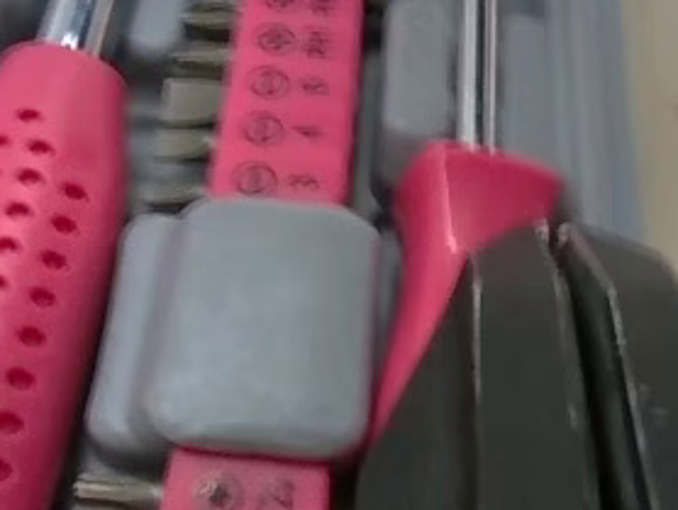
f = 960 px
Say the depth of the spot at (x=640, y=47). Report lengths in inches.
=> I'd say 6.0 inches.
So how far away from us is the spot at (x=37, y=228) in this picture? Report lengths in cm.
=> Around 10.5 centimeters.
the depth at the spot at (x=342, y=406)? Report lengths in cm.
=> Maybe 9.4 centimeters.
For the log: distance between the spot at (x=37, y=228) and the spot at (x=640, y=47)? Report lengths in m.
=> Around 0.097 meters.
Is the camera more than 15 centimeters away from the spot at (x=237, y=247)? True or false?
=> False.
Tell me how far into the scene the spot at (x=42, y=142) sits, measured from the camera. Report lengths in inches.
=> That's 4.4 inches.
